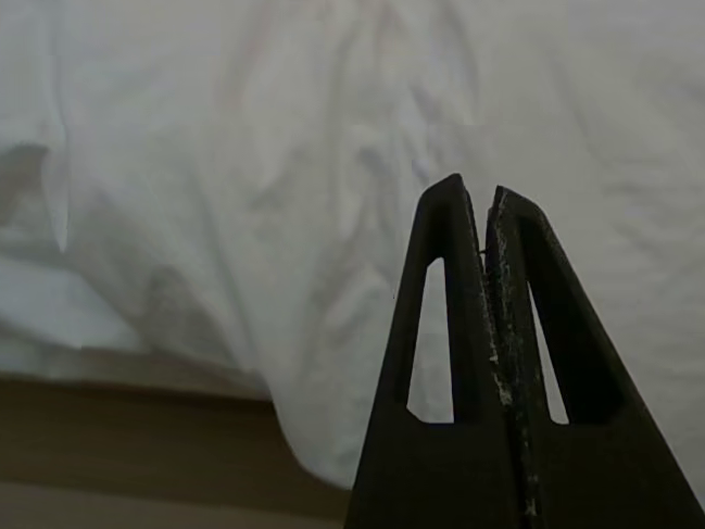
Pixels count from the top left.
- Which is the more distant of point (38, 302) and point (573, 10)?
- point (38, 302)
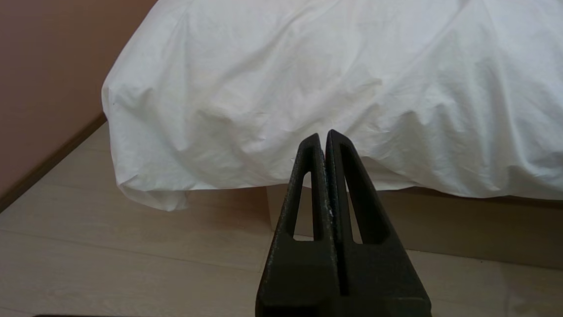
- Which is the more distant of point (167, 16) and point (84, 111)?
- point (84, 111)
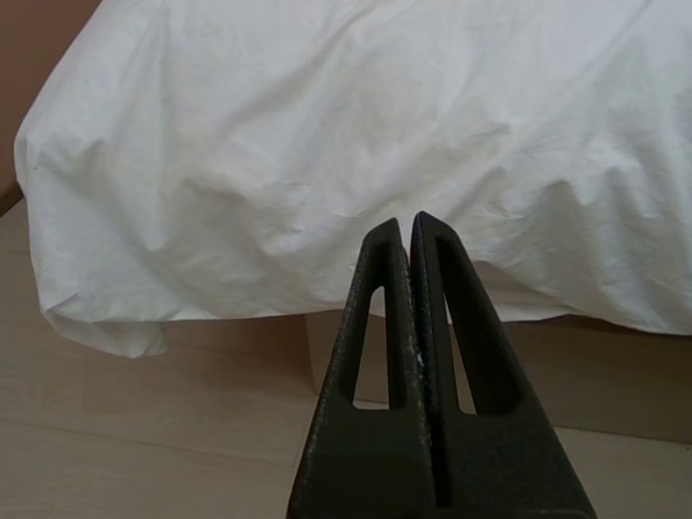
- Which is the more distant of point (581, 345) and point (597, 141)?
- point (581, 345)
